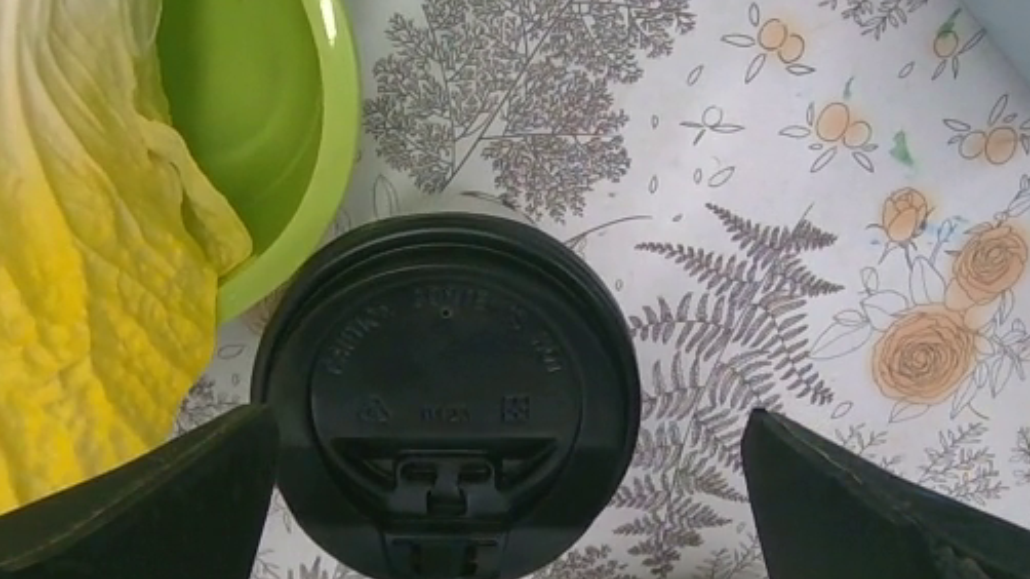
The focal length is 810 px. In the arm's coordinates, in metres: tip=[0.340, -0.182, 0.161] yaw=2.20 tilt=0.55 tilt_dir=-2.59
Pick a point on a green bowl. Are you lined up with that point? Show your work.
Green bowl: at (257, 54)
Spot straight below the gripper: (506, 377)
Offset right in the picture ≈ -0.076 m
Offset up in the picture ≈ 0.066 m
Picture right, in the arm's axes = (cos(yaw), sin(yaw)) = (cos(2.20), sin(2.20)) = (-0.589, 0.808)
Picture up, in the arm's axes = (-sin(yaw), cos(yaw)) = (-0.808, -0.589)
Move = offset right × picture right + offset up × picture up = -0.076 × (-0.589, 0.808) + 0.066 × (-0.808, -0.589) = (-0.009, -0.100) m
Goal = tip + move = (0.340, -0.182) + (-0.009, -0.100) = (0.331, -0.282) m
Distance to move = √((-0.009)² + (-0.100)²) = 0.100 m
Lined up (within 0.02 m)? 0.100 ≥ 0.02, so no
